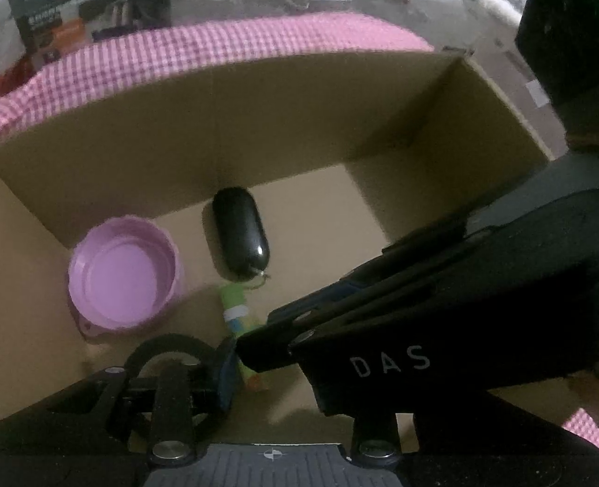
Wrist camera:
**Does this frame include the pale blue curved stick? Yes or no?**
no

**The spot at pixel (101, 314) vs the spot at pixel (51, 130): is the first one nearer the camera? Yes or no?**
no

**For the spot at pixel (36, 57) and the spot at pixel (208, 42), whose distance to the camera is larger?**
It would be the spot at pixel (36, 57).

